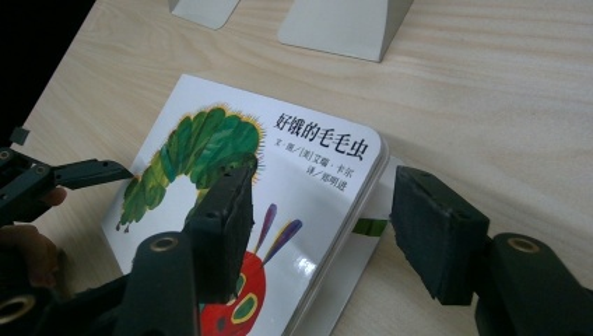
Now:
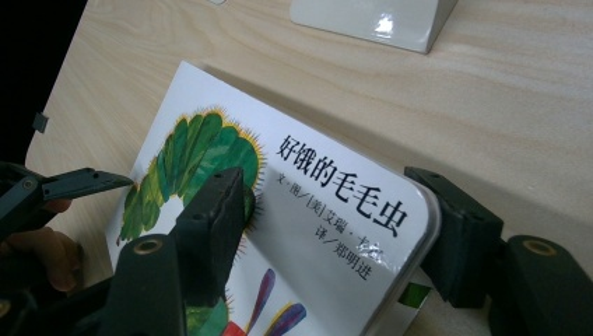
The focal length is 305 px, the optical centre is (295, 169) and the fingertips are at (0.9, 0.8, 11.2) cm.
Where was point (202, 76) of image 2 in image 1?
[203, 83]
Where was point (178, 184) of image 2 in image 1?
[184, 165]
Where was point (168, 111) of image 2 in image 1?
[170, 113]
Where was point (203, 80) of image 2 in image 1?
[204, 86]
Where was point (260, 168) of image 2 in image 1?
[261, 139]
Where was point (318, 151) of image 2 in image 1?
[306, 120]
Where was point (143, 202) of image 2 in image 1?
[146, 188]
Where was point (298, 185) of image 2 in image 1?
[292, 144]
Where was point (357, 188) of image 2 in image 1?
[335, 137]
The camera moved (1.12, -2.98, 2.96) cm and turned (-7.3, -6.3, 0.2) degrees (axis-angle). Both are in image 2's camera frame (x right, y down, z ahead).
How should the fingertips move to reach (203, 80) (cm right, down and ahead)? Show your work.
Match in image 1: (204, 86)
Lens distortion: small
Corrected for the turn = (204, 86) rotated by (7.3, 6.3, -0.2) degrees = (236, 46)
Shift in y = 46 - 80 = -34 px
Pixels from centre = 46 - 169 = -123 px
Depth = (focal length * move down - pixels from centre * move ahead) / shift = (305 * (-2.98) - (-123) * 2.96) / (-34) = (-908.9 - (-364.08)) / (-34) = -544.82 / (-34) = 16.0 cm
Right of the camera = (x - centre x) * depth / focal length = (203 - 295) * 16.0 / 305 = -4.8 cm
Down from the camera = (y - centre y) * depth / focal length = (80 - 169) * 16.0 / 305 = -4.7 cm
From the fingertips = (right, down, depth) - fingertips = (-4.8, -4.7, 16.0) - (0.9, 0.8, 11.2) = (-5.7, -5.5, 4.8) cm
Between the fingers? no
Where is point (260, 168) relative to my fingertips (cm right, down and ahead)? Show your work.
Match in image 1: (261, 139)
Lens distortion: small
Corrected for the turn = (261, 139) rotated by (7.3, 6.3, -0.2) degrees = (294, 99)
Shift in y = 99 - 168 = -69 px
Pixels from centre = 99 - 169 = -70 px
Depth = (focal length * move down - pixels from centre * move ahead) / shift = (305 * (-2.98) - (-70) * 2.96) / (-69) = (-908.9 - (-207.2)) / (-69) = -701.7 / (-69) = 10.2 cm
Right of the camera = (x - centre x) * depth / focal length = (260 - 295) * 10.2 / 305 = -1.2 cm
Down from the camera = (y - centre y) * depth / focal length = (168 - 169) * 10.2 / 305 = 0.0 cm
From the fingertips = (right, down, depth) - fingertips = (-1.2, 0.0, 10.2) - (0.9, 0.8, 11.2) = (-2.1, -0.8, -1.0) cm
Between the fingers? maybe
